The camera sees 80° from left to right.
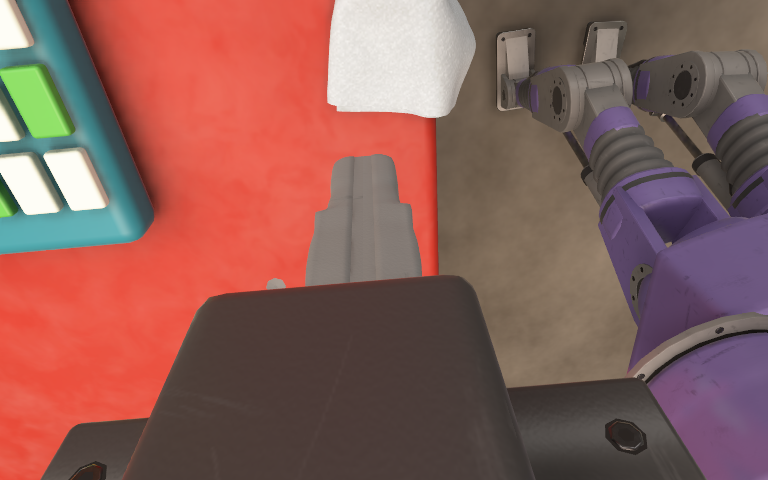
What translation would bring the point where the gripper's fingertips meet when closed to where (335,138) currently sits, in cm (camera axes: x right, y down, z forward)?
(-3.2, -5.8, 19.9)

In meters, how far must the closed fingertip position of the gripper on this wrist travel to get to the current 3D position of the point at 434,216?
0.253

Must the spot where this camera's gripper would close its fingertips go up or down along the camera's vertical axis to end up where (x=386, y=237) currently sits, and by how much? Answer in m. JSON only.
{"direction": "down", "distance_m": 0.022}

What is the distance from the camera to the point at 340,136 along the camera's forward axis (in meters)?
0.366

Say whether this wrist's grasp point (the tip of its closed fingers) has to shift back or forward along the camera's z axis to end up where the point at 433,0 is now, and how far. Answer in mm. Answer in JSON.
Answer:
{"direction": "forward", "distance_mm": 131}

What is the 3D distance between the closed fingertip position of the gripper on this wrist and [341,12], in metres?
0.191

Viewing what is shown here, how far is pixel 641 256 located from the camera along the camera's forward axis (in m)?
0.522

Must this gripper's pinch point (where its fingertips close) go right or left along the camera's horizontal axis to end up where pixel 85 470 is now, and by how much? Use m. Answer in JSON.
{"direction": "left", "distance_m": 0.031}

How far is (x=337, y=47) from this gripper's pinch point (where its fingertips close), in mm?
193

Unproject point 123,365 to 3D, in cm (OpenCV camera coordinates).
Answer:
(-28.4, 13.7, 49.9)

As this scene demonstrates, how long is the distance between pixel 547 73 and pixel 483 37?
351 mm

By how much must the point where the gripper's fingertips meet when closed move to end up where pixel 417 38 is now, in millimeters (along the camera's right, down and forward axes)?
(30, -114, 144)

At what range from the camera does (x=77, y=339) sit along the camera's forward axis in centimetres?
47.5

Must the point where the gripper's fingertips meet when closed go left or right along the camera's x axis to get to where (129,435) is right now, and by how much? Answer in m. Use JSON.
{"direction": "left", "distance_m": 0.028}

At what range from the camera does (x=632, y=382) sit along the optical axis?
63mm

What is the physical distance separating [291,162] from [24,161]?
0.590 ft

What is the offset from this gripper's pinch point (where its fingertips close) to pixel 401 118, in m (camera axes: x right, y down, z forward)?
(0.021, -0.072, 0.193)

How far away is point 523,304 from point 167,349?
3.970ft

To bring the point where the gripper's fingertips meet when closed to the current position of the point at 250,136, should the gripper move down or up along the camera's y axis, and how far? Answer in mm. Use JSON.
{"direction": "up", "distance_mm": 59}

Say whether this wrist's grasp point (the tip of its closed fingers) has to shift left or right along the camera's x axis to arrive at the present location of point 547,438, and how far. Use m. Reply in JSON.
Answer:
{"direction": "right", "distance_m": 0.027}
